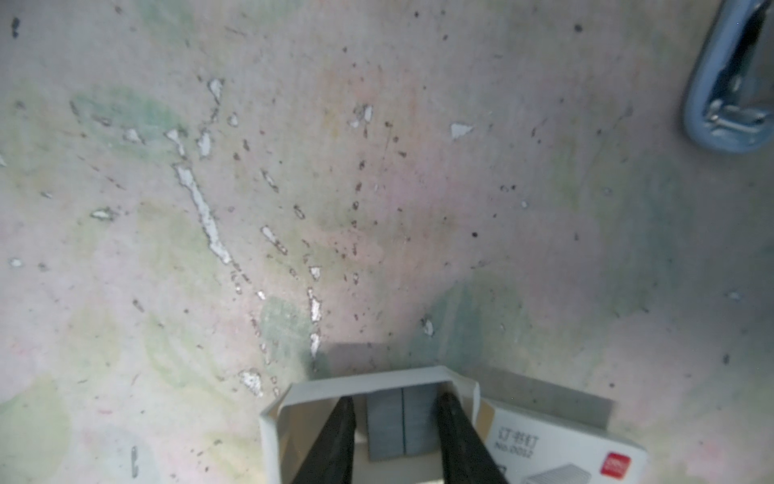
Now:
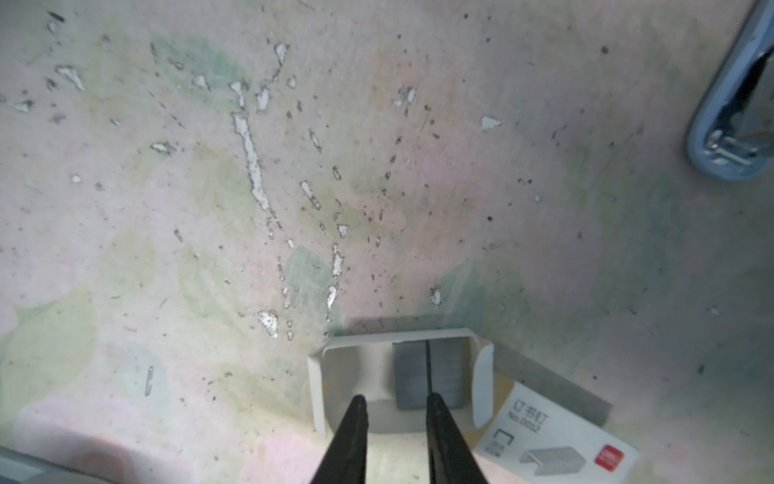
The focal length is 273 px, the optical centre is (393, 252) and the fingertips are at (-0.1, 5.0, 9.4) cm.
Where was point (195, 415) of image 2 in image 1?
out of view
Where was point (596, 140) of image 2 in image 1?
[581, 131]
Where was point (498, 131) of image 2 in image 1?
[471, 137]
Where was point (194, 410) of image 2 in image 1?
[188, 483]
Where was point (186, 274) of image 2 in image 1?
[153, 345]
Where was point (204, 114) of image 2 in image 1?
[143, 171]
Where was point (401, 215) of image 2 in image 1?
[376, 246]
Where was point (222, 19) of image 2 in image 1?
[144, 63]
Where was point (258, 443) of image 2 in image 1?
out of view
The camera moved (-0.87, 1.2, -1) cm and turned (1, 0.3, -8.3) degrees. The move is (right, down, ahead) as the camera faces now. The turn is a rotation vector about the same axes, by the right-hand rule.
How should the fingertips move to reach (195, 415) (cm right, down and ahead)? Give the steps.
Same point in image 1: out of view, so can't triangulate
Estimated depth ≈ 11.5 cm
Right of the camera ≈ -8.4 cm
Down from the camera ≈ 6.4 cm
Offset = (right, down, depth) − fingertips = (-8.4, 6.4, 11.5) − (-0.1, 5.0, 9.4) = (-8.3, 1.4, 2.1) cm
Between the fingers? no
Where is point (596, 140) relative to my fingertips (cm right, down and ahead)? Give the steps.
Same point in image 1: (581, 131)
Lens distortion: small
Corrected for the turn = (581, 131) rotated by (-1, -0.3, 8.3) degrees = (593, 165)
Disparity in y = 165 − 140 = 25 px
Pixels from centre = 165 − 252 = -87 px
Depth = (focal length × move down − pixels from centre × move ahead) / disparity = (273 × 1.2 − (-87) × (-1)) / 25 = (327.6 − 87) / 25 = 240.6 / 25 = 9.6 cm
Right of the camera ≈ 7.2 cm
Down from the camera ≈ -3.7 cm
Offset = (right, down, depth) − fingertips = (7.2, -3.7, 9.6) − (-0.1, 5.0, 9.4) = (7.3, -8.7, 0.2) cm
Between the fingers? no
